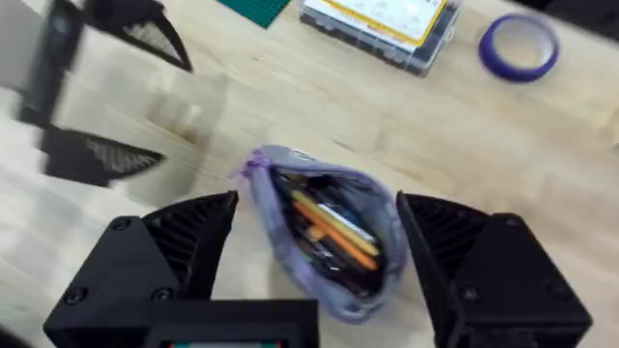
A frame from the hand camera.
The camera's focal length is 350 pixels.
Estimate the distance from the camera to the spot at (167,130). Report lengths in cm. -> 46.5 cm
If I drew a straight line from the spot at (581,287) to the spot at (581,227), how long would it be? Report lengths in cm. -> 6.9 cm
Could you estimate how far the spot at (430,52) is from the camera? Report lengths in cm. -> 45.4 cm
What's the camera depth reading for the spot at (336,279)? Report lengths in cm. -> 39.5 cm
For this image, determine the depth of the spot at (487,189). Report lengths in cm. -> 43.6 cm
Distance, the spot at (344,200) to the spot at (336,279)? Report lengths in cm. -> 8.9 cm
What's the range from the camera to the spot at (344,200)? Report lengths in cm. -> 40.7 cm
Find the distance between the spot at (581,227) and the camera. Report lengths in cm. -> 42.1 cm
